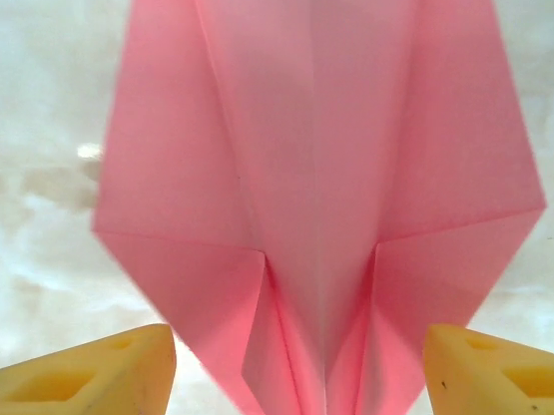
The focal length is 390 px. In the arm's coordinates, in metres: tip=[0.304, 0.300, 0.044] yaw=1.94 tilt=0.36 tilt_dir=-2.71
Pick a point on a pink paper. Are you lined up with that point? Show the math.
Pink paper: pixel (320, 175)
Where the gripper would land: (301, 300)
Offset right in the image ≈ 0.006 m
Offset up in the image ≈ 0.038 m
Image right, in the arm's axes = (cos(yaw), sin(yaw)) = (cos(1.94), sin(1.94)) = (-0.361, 0.933)
Image up, in the arm's axes = (-sin(yaw), cos(yaw)) = (-0.933, -0.361)
Move = offset right × image right + offset up × image up = 0.006 × (-0.361, 0.933) + 0.038 × (-0.933, -0.361) = (-0.038, -0.008) m
New position = tip + move = (0.304, 0.300) + (-0.038, -0.008) = (0.266, 0.292) m
Length of the move = √((-0.038)² + (-0.008)²) = 0.039 m
Lined up (within 0.02 m)? 0.039 ≥ 0.02, so no
